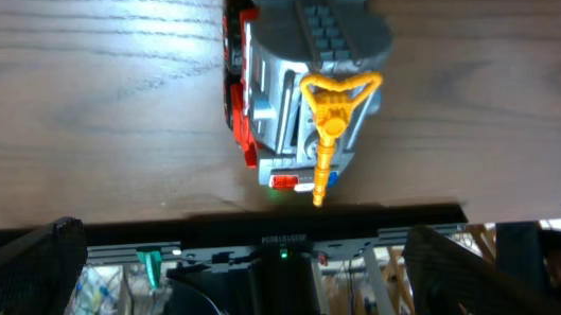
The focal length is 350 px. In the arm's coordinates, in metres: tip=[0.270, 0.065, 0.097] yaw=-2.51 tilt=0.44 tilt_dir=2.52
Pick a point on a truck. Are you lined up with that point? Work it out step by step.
Truck: pixel (307, 42)
Where the gripper would land: (209, 25)
Offset right in the picture ≈ 0.028 m
Offset up in the picture ≈ 0.029 m (measured parallel to the ground, though from here the point appears below the landing spot)
Picture right, in the arm's axes = (cos(yaw), sin(yaw)) = (cos(-2.51), sin(-2.51)) = (-0.807, -0.590)
Picture up, in the arm's axes = (-sin(yaw), cos(yaw)) = (0.590, -0.807)
Move = offset right * picture right + offset up * picture up = 0.028 * (-0.807, -0.590) + 0.029 * (0.590, -0.807) = (-0.005, -0.040) m
Target = tip + move = (0.270, 0.065) + (-0.005, -0.040) = (0.265, 0.025) m
Length of the move = sqrt((-0.005)^2 + (-0.040)^2) = 0.040 m
Lined up (within 0.02 m)? 0.040 >= 0.02, so no
